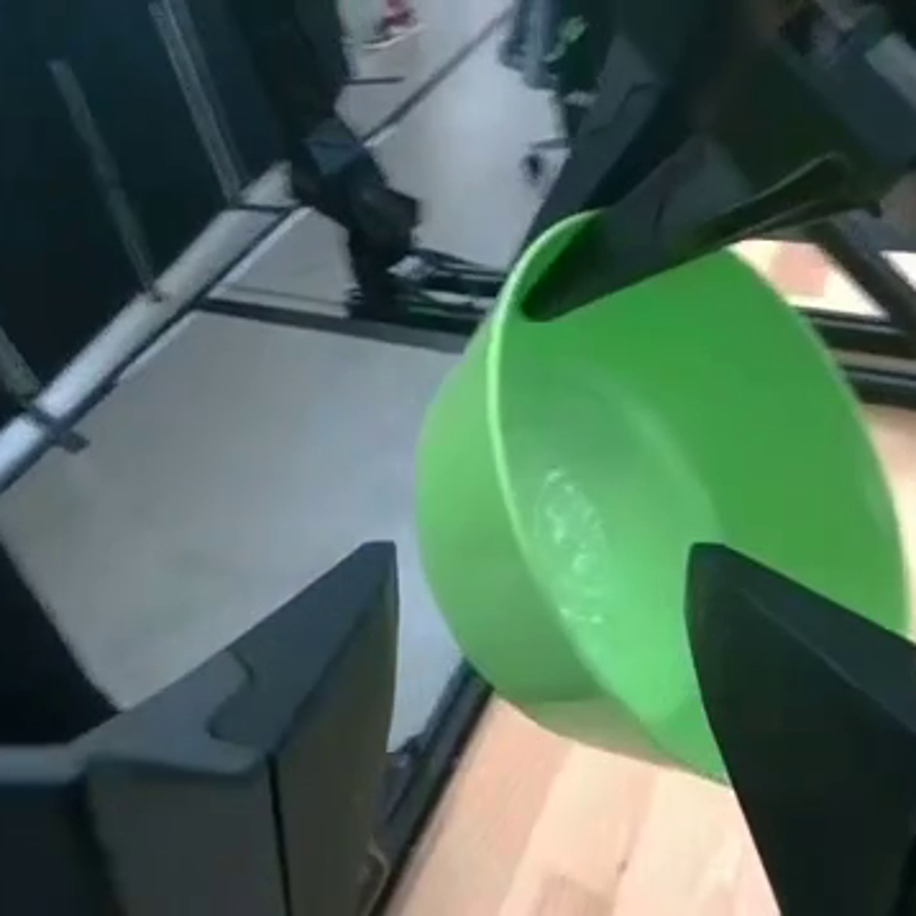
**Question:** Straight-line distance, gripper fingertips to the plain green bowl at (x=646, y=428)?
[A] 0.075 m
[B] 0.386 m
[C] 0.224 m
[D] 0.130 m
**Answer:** [D]

